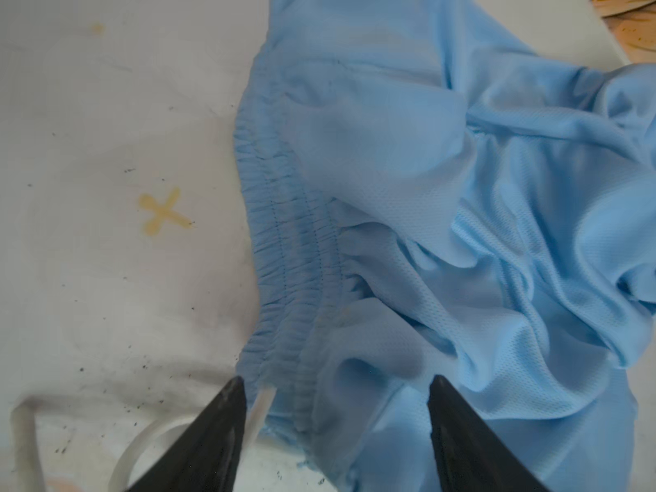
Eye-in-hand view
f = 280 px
the white drawstring at pixel column 23, row 425 z-depth - 12.1 cm
camera-to-waistband folds at pixel column 296, row 298 distance - 13.7 cm
camera-nearest of point column 516, row 284 and point column 84, row 234 - Point column 84, row 234
point column 397, row 20 z distance from camera - 14.5 cm
